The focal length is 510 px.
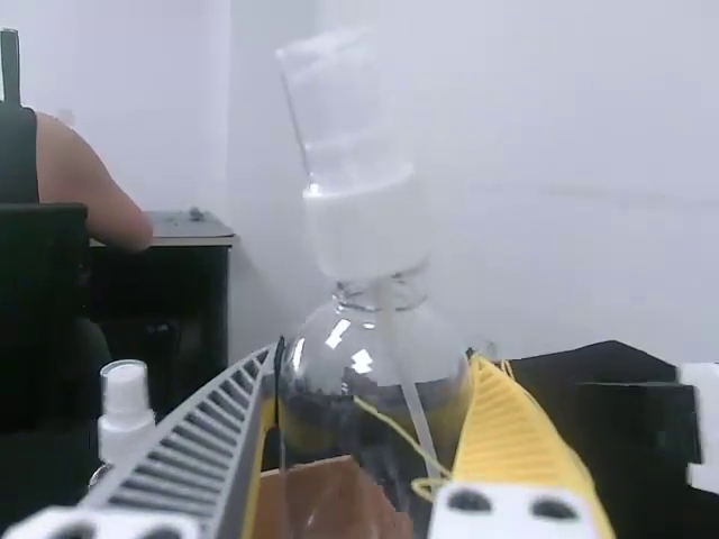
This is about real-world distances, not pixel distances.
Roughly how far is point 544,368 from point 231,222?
1570 mm

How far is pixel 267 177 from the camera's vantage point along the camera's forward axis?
67.01 inches

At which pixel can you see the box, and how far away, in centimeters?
(327,499), 11.4 centimeters

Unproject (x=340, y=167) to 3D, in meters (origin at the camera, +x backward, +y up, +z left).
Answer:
(-0.095, 0.018, 0.001)

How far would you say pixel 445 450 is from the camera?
109 mm

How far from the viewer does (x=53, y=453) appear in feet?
1.359

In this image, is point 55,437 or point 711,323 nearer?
point 55,437

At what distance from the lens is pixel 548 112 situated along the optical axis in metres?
0.788

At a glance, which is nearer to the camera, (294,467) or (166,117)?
(294,467)

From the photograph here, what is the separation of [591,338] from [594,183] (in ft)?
0.729

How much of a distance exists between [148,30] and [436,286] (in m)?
1.456

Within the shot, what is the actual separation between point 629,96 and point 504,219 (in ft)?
0.861

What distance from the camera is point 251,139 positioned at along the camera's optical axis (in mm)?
1807

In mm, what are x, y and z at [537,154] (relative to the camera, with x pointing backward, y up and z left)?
(-807, 171, -300)

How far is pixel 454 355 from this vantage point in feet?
0.371

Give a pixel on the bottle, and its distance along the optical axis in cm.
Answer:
[371,383], 10.7 cm

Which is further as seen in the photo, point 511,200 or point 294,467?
point 511,200

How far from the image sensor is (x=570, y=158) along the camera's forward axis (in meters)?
0.759

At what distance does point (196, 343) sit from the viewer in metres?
1.867
